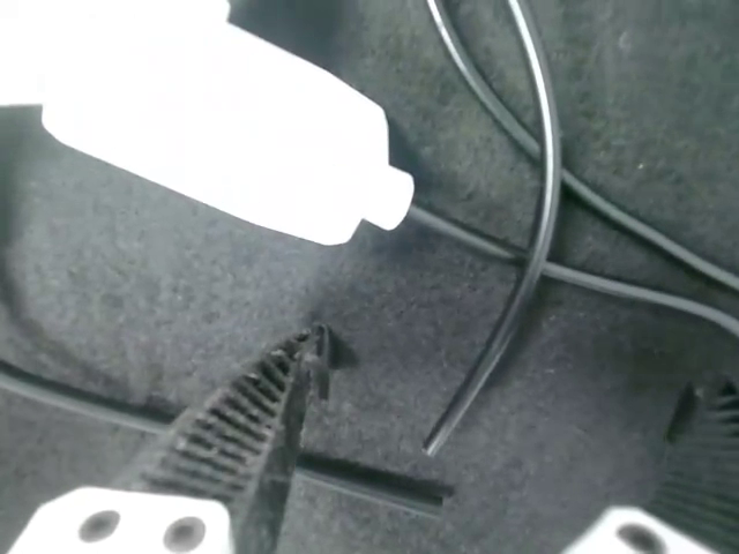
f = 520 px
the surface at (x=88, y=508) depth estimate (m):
0.071
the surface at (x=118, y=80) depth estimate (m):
0.074
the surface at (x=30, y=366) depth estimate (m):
0.121
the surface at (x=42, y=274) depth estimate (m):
0.114
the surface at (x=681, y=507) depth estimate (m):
0.081
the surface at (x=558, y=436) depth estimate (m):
0.120
